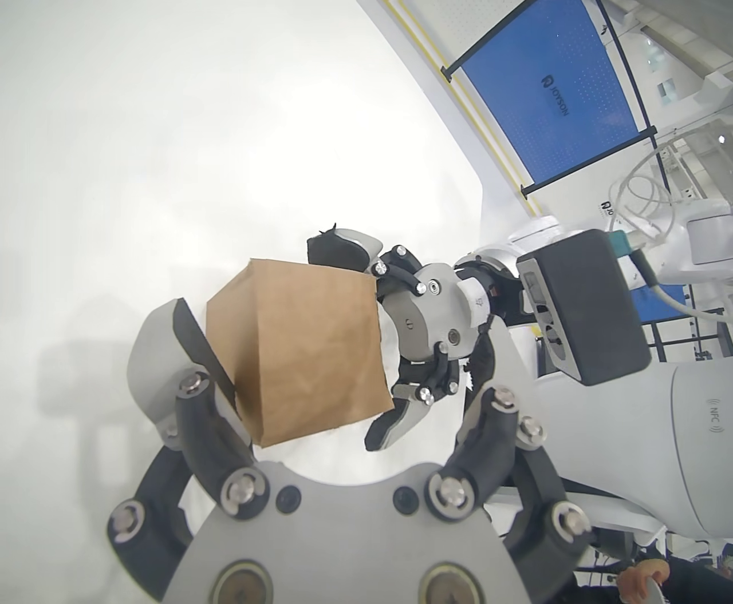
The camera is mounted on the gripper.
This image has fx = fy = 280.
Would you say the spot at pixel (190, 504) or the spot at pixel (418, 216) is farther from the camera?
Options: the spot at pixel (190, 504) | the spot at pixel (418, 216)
the spot at pixel (418, 216)
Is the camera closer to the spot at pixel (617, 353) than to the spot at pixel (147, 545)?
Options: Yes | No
No
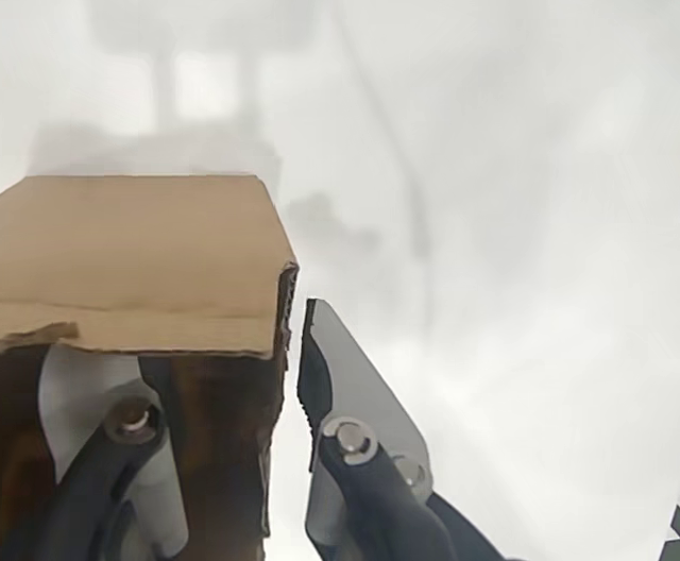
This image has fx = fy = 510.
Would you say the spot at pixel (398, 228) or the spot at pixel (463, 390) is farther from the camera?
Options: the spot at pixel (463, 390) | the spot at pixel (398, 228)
the spot at pixel (463, 390)
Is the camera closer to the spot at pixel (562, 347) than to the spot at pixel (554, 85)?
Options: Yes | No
No
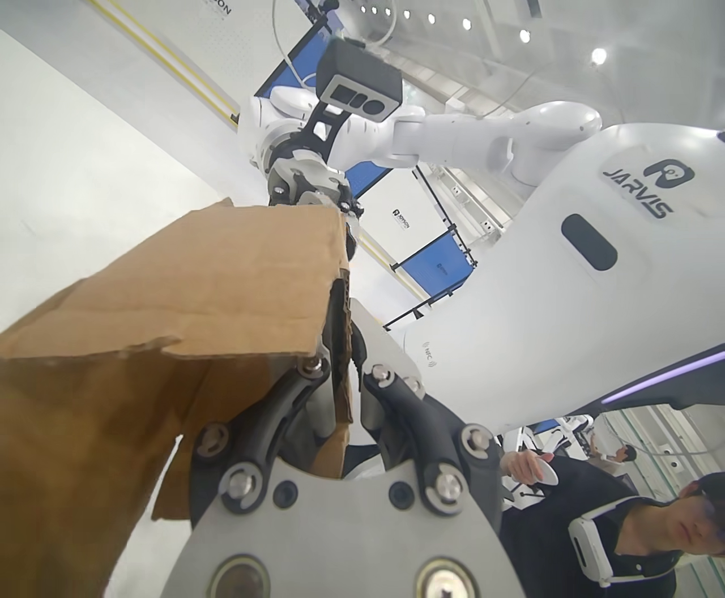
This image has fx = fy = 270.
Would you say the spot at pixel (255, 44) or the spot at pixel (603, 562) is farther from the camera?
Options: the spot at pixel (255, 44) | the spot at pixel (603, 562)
the spot at pixel (255, 44)
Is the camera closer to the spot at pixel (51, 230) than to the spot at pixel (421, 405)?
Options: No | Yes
No
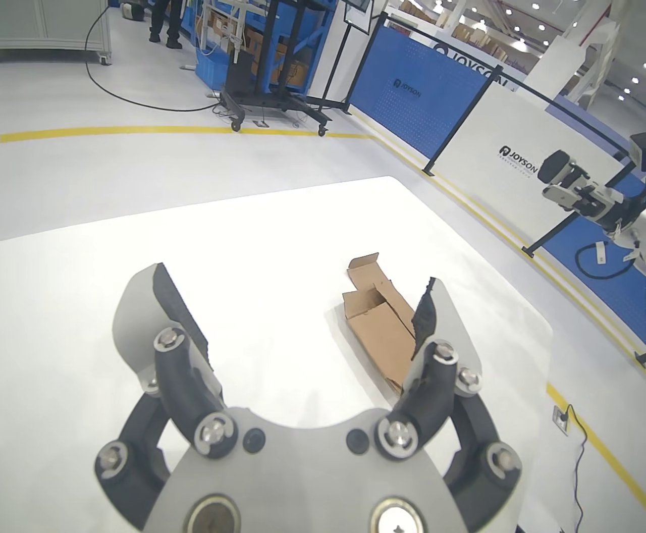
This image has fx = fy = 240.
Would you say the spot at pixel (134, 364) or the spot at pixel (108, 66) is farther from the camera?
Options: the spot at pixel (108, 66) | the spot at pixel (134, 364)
the spot at pixel (108, 66)
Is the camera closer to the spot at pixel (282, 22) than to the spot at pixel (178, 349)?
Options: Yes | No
No
